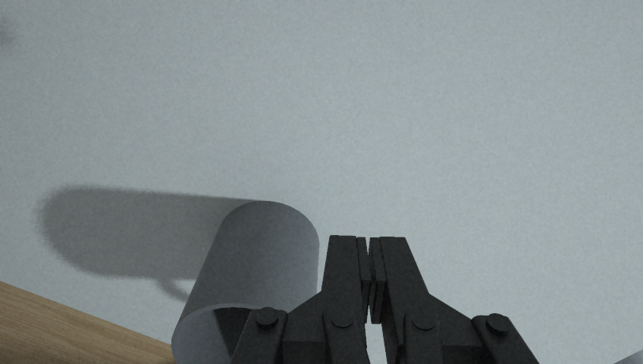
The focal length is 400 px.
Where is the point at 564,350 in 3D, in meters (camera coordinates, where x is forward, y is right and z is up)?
(0.365, 0.221, -0.154)

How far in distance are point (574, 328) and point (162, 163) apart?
1.207 feet

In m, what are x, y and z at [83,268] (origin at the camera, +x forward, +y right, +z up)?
(0.336, -0.199, -0.073)

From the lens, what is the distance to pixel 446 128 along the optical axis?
0.266 metres

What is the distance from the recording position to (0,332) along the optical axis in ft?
1.236

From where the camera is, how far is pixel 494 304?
1.119 ft

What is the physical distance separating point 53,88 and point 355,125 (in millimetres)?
198

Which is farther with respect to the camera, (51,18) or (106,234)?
(106,234)

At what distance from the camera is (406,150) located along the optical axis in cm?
27.5

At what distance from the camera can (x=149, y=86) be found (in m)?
0.259

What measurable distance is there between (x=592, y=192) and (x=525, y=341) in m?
0.155

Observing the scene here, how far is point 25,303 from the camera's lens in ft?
1.172

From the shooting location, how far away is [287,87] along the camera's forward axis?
10.08 inches

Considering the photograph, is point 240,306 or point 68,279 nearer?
point 240,306

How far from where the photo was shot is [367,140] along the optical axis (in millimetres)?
272

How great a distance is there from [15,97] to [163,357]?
26.2 centimetres

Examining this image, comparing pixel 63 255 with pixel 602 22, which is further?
pixel 63 255
